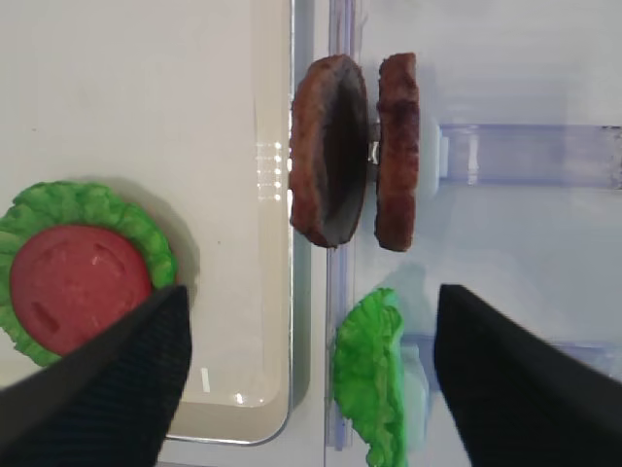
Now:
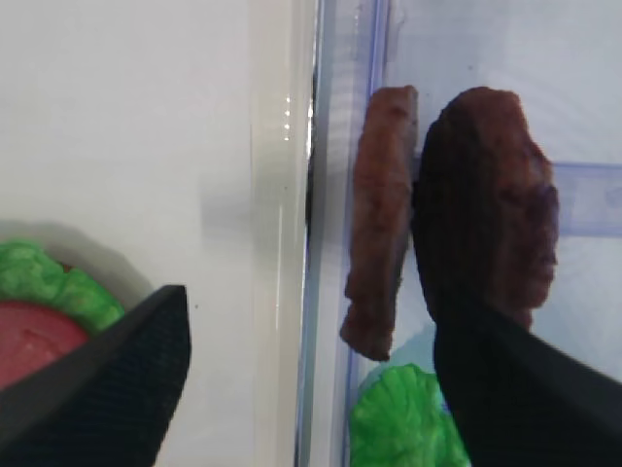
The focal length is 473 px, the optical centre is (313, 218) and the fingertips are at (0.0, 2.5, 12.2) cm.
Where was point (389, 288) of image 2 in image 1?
[312, 178]
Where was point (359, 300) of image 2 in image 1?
[294, 189]
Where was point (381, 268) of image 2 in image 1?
[304, 162]
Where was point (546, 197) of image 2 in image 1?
[407, 106]
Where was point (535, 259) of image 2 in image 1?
[401, 149]
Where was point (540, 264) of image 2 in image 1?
[405, 152]
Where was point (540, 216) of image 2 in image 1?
[402, 119]
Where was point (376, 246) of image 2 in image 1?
[301, 147]
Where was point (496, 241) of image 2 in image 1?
[380, 142]
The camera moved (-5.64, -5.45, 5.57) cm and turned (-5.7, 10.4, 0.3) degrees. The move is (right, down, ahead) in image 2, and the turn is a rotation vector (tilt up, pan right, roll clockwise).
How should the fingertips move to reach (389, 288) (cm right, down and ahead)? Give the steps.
In image 1: (312, 178)
Lens distortion: small
Without the rotation = (312, 178) rotated by (5.7, -10.4, -0.3) degrees = (224, 129)
Parallax in x = 224 − 389 = -165 px
Pixels from centre = 224 − 313 = -89 px
Depth = (focal length × move right − pixels from centre × move ahead) / parallax = (473 × (-5.64) − (-89) × 5.57) / (-165) = (-2667.72 − (-495.73)) / (-165) = -2171.99 / (-165) = 13.2 cm
Right of the camera = (x − centre x) × depth / focal length = (389 − 313) × 13.2 / 473 = 2.1 cm
Down from the camera = (y − centre y) × depth / focal length = (288 − 218) × 13.2 / 473 = 2.0 cm
Offset = (right, down, depth) − fingertips = (2.1, 2.0, 13.2) − (0.0, 2.5, 12.2) = (2.1, -0.5, 1.0) cm
Between the fingers? maybe
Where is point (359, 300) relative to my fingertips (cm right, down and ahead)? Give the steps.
In image 1: (294, 189)
Lens distortion: small
Without the rotation = (294, 189) rotated by (5.7, -10.4, -0.3) degrees = (205, 140)
Parallax in y = 140 − 300 = -160 px
Pixels from centre = 140 − 218 = -78 px
Depth = (focal length × move down − pixels from centre × move ahead) / parallax = (473 × (-5.45) − (-78) × 5.57) / (-160) = (-2577.85 − (-434.46)) / (-160) = -2143.39 / (-160) = 13.4 cm
Right of the camera = (x − centre x) × depth / focal length = (359 − 313) × 13.4 / 473 = 1.3 cm
Down from the camera = (y − centre y) × depth / focal length = (300 − 218) × 13.4 / 473 = 2.3 cm
Offset = (right, down, depth) − fingertips = (1.3, 2.3, 13.4) − (0.0, 2.5, 12.2) = (1.3, -0.2, 1.2) cm
Between the fingers? maybe
